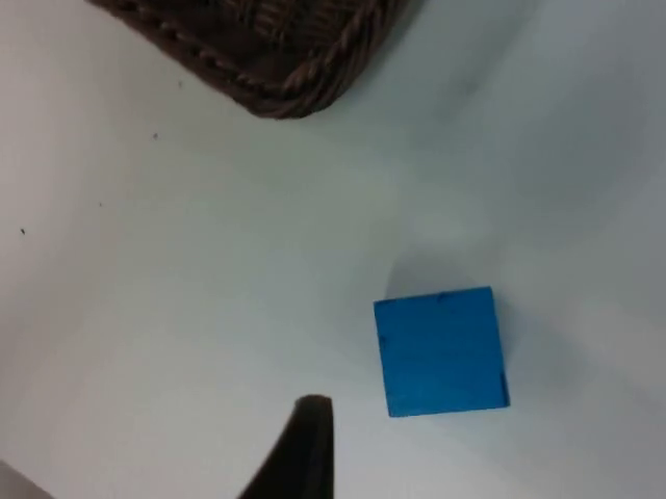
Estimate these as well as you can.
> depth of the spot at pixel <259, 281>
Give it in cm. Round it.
33 cm
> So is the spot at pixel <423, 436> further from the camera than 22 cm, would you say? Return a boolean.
True
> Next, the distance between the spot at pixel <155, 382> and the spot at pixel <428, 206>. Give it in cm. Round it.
17 cm
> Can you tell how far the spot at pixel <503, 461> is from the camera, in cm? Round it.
30 cm
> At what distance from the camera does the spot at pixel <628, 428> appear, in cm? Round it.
29 cm
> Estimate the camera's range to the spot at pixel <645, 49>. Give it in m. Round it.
0.30 m
